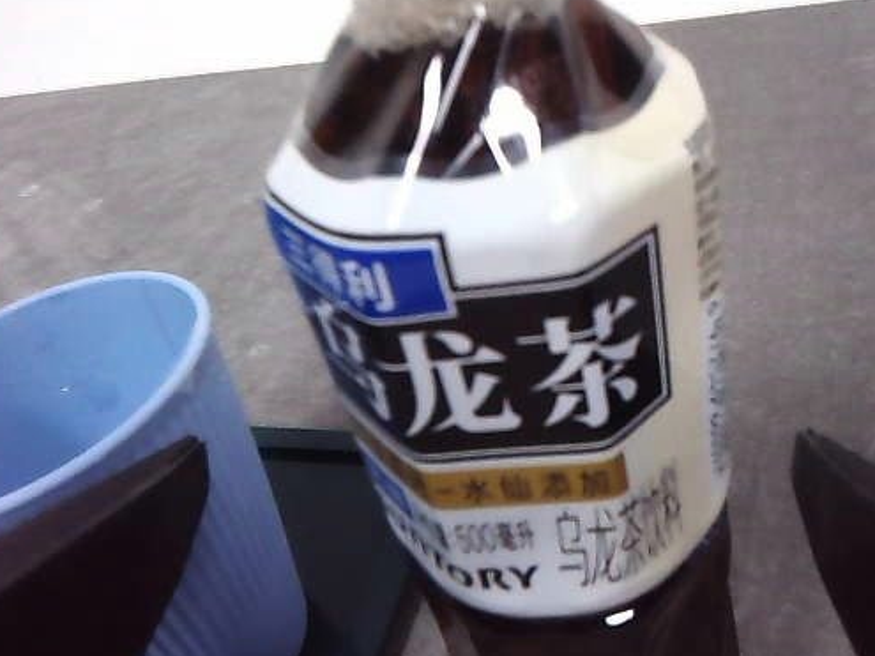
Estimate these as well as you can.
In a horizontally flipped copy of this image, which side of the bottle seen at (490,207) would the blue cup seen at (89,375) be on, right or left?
Right
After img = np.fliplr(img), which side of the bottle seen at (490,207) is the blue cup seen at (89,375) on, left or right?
Right
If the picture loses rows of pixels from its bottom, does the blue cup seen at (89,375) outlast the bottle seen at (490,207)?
No
